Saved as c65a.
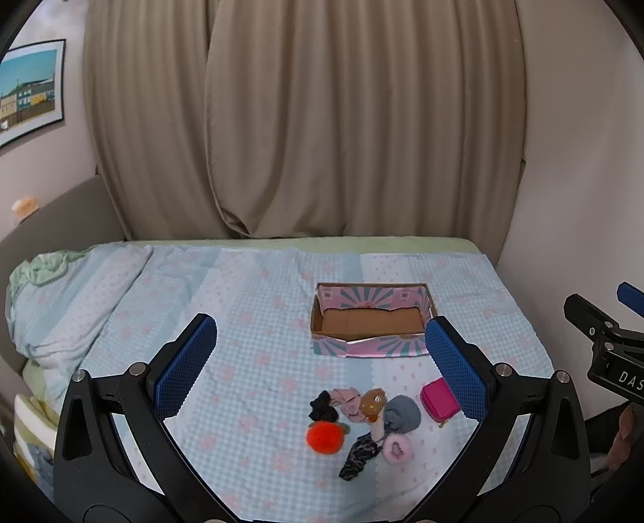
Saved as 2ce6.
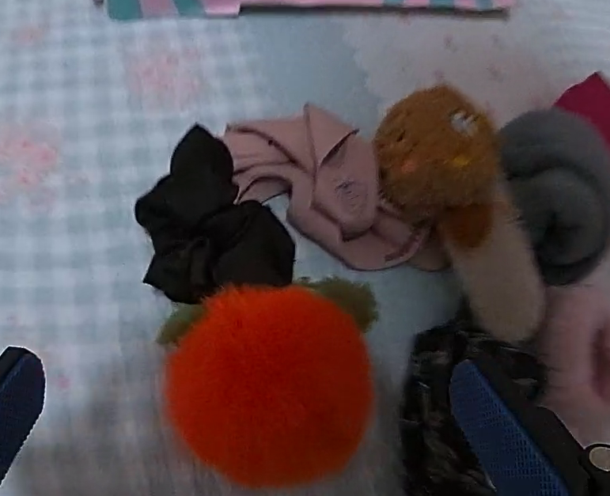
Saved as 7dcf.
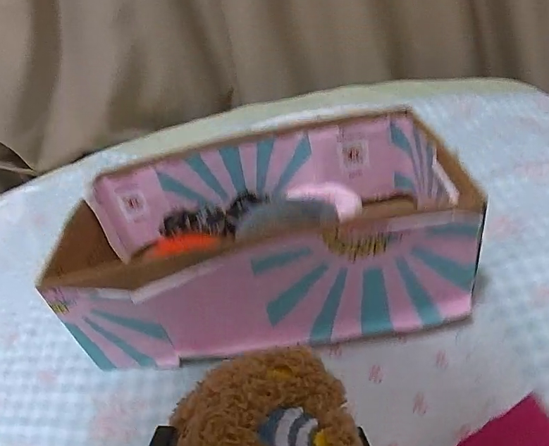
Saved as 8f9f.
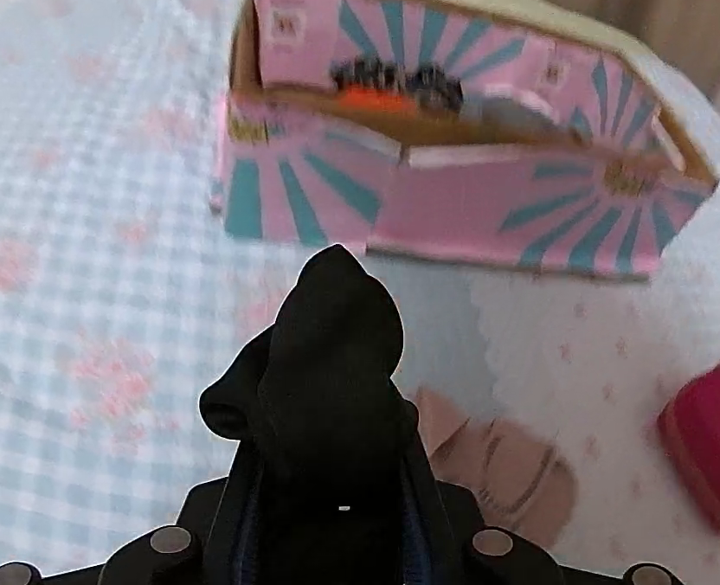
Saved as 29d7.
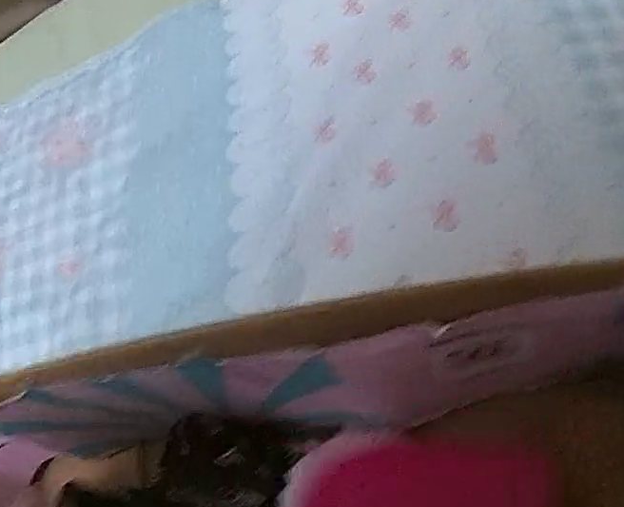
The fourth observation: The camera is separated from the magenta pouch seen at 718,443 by two hundred fifty-one millimetres.
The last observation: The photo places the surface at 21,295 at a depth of three hundred twenty-eight millimetres.
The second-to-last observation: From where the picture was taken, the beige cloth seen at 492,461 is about two hundred thirty-three millimetres away.
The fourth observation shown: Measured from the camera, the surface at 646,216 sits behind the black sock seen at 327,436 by two hundred twenty-five millimetres.
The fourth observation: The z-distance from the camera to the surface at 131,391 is two hundred thirty-five millimetres.
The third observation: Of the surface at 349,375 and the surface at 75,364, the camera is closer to the surface at 349,375.
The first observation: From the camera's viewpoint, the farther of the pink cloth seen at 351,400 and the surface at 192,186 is the surface at 192,186.
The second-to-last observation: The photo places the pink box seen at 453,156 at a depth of two hundred fifty-six millimetres.
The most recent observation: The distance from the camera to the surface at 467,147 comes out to two hundred fifty-seven millimetres.
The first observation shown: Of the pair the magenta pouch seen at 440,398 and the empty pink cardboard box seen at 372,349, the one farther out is the empty pink cardboard box.
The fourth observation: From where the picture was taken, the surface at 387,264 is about three hundred twenty-three millimetres away.
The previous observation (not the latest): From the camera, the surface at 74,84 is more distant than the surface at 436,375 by seventy-eight millimetres.
